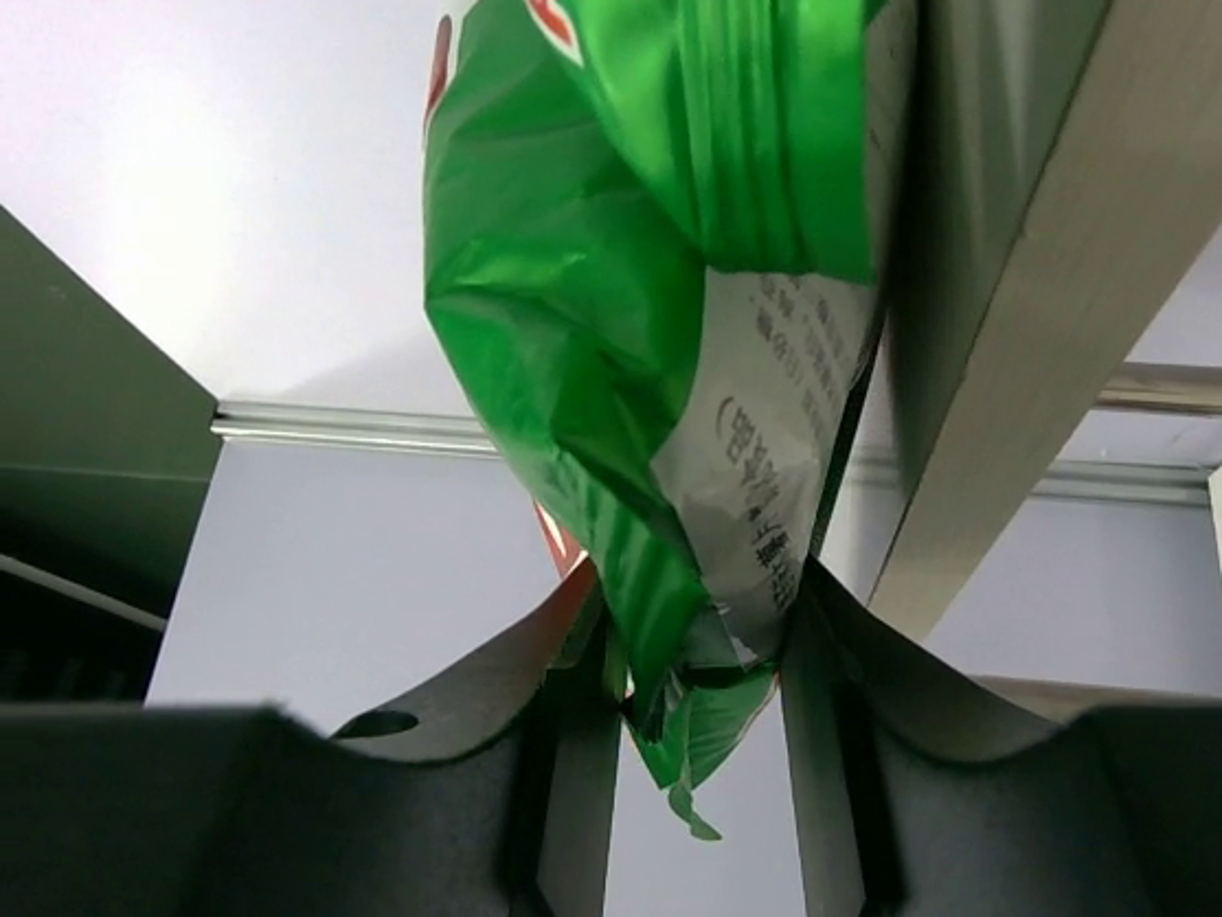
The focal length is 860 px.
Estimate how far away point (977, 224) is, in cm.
7.7
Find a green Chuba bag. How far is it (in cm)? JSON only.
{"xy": [661, 196], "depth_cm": 6.6}
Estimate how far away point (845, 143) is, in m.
0.06
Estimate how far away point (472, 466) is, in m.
0.84
